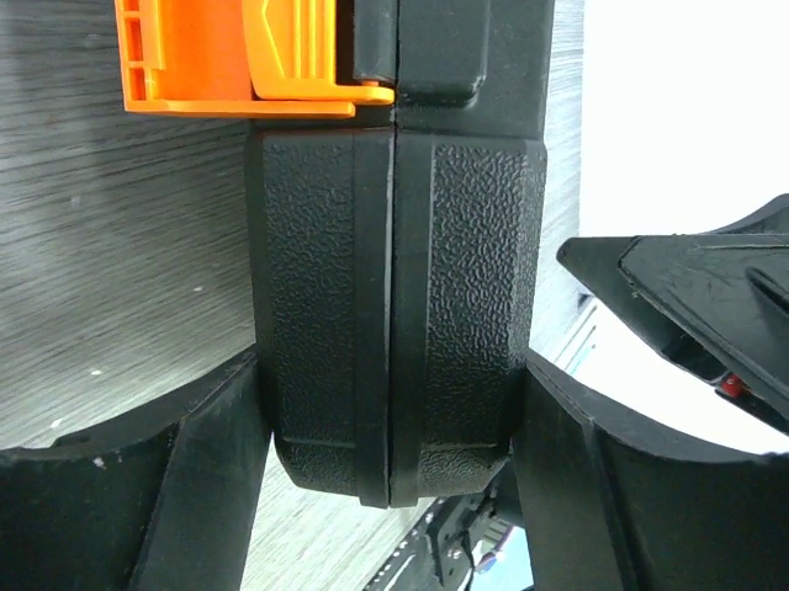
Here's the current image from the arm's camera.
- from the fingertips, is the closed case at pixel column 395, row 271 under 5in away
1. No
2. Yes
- 2
